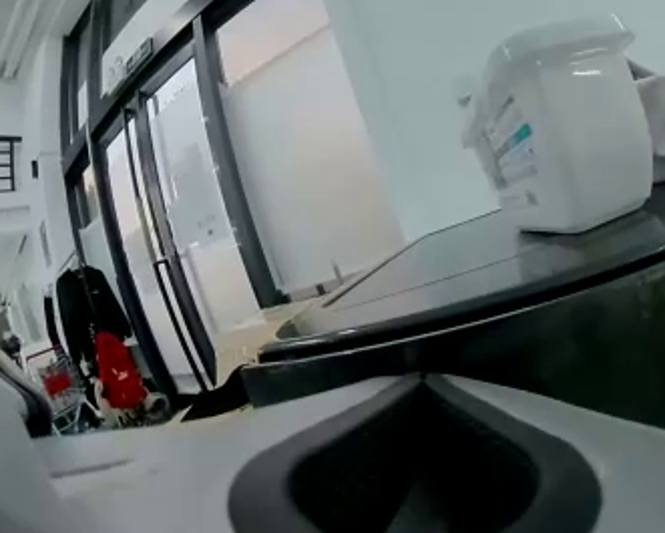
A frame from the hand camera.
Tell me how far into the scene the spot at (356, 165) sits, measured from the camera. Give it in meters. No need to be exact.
Around 1.33m
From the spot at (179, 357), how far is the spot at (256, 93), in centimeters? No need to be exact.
Around 194cm
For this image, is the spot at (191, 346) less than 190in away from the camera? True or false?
True
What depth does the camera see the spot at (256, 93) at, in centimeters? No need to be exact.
Around 155cm
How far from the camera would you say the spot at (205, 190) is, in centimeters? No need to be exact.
Around 184cm
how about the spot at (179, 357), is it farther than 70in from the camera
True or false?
True
